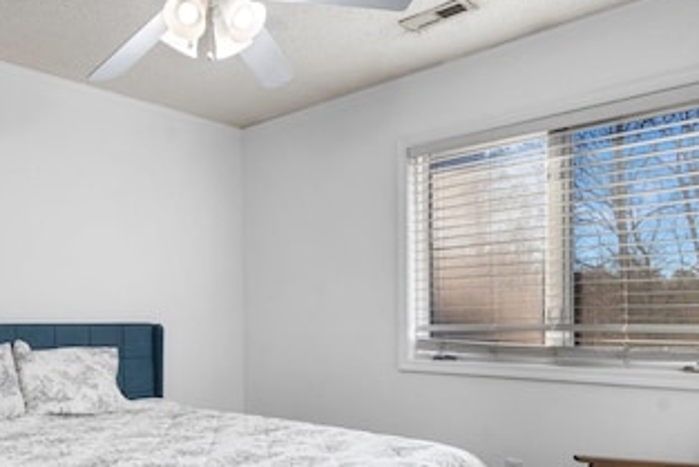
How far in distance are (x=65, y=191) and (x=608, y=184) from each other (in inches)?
110

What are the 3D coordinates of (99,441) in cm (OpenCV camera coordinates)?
(-99, 82, 245)

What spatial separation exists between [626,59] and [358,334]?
191cm

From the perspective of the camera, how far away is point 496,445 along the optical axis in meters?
3.51

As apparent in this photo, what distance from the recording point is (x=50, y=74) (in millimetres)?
3642

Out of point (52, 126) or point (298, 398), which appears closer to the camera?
point (52, 126)

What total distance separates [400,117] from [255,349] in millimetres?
1810

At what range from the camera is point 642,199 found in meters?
3.34

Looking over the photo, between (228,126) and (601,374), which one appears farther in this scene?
(228,126)

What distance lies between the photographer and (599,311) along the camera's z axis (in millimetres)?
3394

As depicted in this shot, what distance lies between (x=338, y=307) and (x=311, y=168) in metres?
0.92

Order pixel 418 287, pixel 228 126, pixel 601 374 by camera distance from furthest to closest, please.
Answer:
1. pixel 228 126
2. pixel 418 287
3. pixel 601 374

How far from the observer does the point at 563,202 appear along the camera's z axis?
11.7 feet

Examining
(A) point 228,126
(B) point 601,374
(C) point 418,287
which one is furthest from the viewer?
(A) point 228,126

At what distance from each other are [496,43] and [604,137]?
0.71m

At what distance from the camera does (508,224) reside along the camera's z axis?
373 cm

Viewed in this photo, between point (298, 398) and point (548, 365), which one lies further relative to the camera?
point (298, 398)

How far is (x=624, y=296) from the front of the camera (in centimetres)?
333

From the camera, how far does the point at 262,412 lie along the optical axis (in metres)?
4.49

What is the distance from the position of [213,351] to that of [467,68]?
2329mm

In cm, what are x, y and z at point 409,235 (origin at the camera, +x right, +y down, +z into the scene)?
(32, 3, 399)

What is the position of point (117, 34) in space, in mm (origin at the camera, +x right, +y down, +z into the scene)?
(-1116, -943, 3191)

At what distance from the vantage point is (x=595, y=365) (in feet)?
11.0
